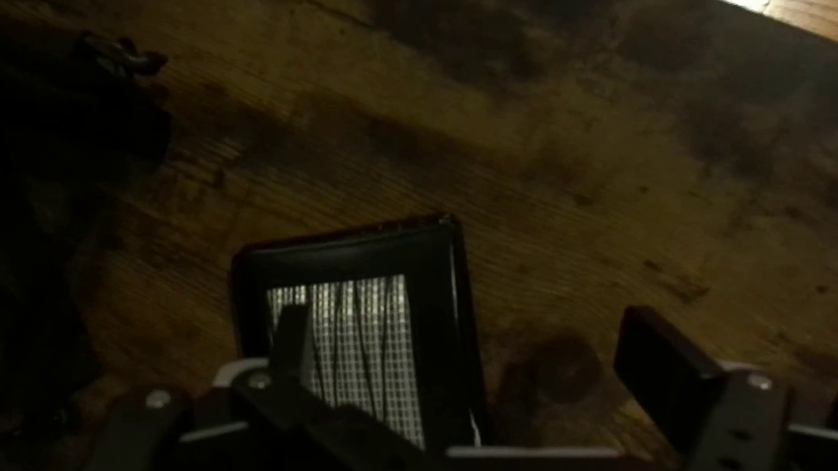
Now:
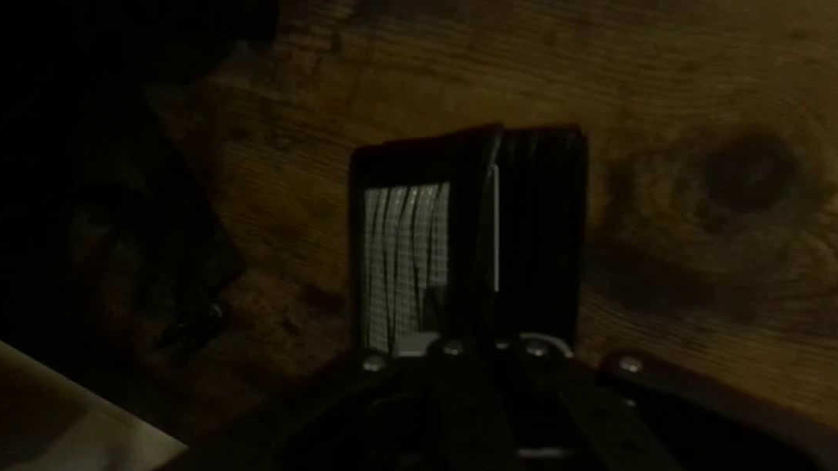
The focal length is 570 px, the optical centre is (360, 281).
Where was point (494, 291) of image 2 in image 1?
moved
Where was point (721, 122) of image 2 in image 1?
[544, 320]
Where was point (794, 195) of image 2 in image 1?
[597, 394]
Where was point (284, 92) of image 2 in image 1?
[165, 212]
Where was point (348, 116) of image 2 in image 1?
[223, 247]
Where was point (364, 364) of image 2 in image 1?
on the gripper
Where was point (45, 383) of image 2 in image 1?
out of view
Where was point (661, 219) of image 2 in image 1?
[490, 396]
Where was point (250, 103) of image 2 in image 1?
[130, 216]
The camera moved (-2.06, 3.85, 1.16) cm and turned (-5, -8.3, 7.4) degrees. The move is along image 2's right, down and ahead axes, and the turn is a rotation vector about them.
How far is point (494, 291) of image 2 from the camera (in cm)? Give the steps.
In image 1: it moved, so can't triangulate
Depth ≈ 15.8 cm
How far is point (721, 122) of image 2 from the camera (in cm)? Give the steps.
In image 1: (544, 320)
Lens distortion: small
With the camera's turn undone = (544, 320) rotated by (5, 8.3, -7.4) degrees = (641, 240)
Parallax in y = 240 − 122 = 118 px
Pixels from centre = 240 − 281 = -41 px
Depth = (focal length × move down − pixels from centre × move ahead) ÷ parallax = (570 × 3.85 − (-41) × 1.16) ÷ 118 = (2194.5 − (-47.56)) ÷ 118 = 2242.06 ÷ 118 = 19.0 cm
